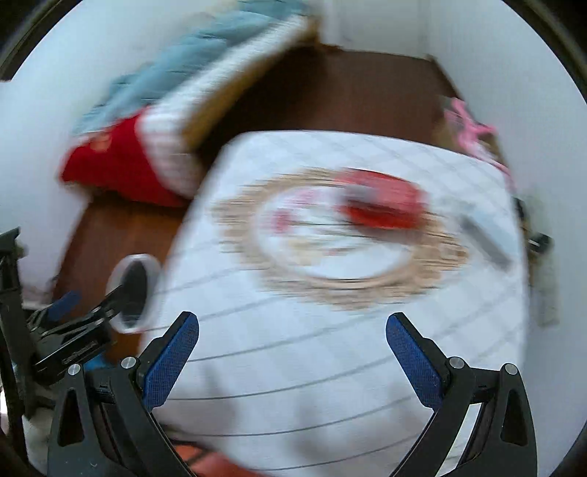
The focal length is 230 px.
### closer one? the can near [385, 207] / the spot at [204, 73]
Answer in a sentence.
Of the spot at [204, 73] and the can near [385, 207], the one nearer the lens is the can near [385, 207].

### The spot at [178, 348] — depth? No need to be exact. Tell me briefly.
The depth of the spot at [178, 348] is 8 centimetres.

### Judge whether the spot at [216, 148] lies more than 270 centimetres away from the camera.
No.

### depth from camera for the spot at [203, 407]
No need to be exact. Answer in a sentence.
The spot at [203, 407] lies at roughly 23 centimetres from the camera.

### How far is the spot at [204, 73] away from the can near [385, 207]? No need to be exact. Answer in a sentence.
The spot at [204, 73] and the can near [385, 207] sit about 92 centimetres from each other.

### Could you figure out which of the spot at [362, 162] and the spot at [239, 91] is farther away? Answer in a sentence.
From the camera's viewpoint, the farther of the spot at [362, 162] and the spot at [239, 91] is the spot at [239, 91].

